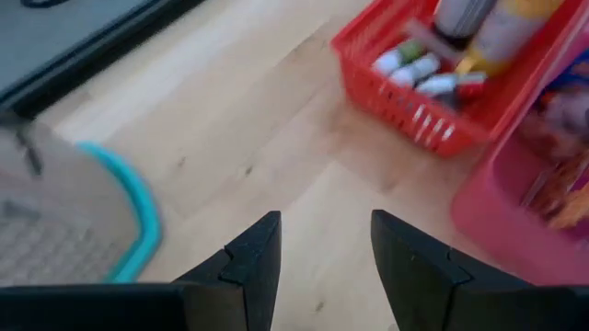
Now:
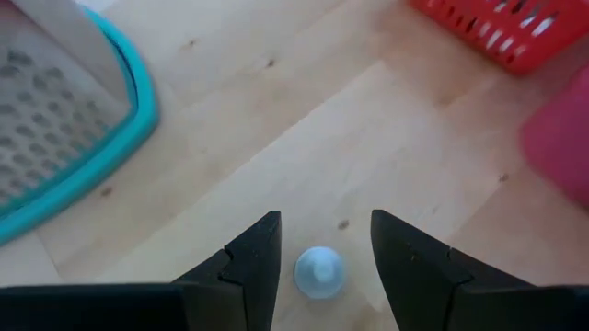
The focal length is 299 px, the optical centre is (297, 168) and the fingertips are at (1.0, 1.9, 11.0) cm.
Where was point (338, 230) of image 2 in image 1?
[316, 311]
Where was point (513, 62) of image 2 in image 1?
[437, 152]
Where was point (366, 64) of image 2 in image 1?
[326, 162]
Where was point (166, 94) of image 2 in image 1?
[167, 212]
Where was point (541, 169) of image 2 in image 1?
[471, 236]
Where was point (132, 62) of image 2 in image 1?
[134, 188]
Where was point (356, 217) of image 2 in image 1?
[328, 298]
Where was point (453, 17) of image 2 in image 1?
[388, 116]
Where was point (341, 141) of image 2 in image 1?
[313, 233]
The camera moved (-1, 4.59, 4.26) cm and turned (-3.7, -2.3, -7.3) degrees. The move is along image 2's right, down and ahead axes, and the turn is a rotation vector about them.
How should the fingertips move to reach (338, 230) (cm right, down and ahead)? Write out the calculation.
Same point in image 1: (316, 311)
Lens distortion: small
Without the rotation = (316, 311) rotated by (3.7, 2.3, 7.3) degrees = (311, 290)
Parallax in y = 290 - 230 = 60 px
Pixels from centre = 290 - 168 = 122 px
Depth = (focal length * move down - pixels from centre * move ahead) / parallax = (299 * 4.59 - 122 * 4.26) / 60 = (1372.41 - 519.72) / 60 = 852.69 / 60 = 14.2 cm
Right of the camera = (x - centre x) * depth / focal length = (338 - 297) * 14.2 / 299 = 1.9 cm
Down from the camera = (y - centre y) * depth / focal length = (230 - 168) * 14.2 / 299 = 2.9 cm
Offset = (right, down, depth) - fingertips = (1.9, 2.9, 14.2) - (1.0, 1.9, 11.0) = (0.9, 1.0, 3.2) cm
Between the fingers? no
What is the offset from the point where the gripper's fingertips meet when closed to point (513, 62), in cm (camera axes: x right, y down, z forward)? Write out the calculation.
Same point in image 1: (437, 152)
Lens distortion: small
Without the rotation = (437, 152) rotated by (3.7, 2.3, 7.3) degrees = (455, 151)
Parallax in y = 151 - 62 = 89 px
Pixels from centre = 151 - 168 = -17 px
Depth = (focal length * move down - pixels from centre * move ahead) / parallax = (299 * 4.59 - (-17) * 4.26) / 89 = (1372.41 - (-72.42)) / 89 = 1444.83 / 89 = 16.2 cm
Right of the camera ~ 11.9 cm
Down from the camera ~ -5.8 cm
Offset = (right, down, depth) - fingertips = (11.9, -5.8, 16.2) - (1.0, 1.9, 11.0) = (10.9, -7.7, 5.2) cm
Between the fingers? no
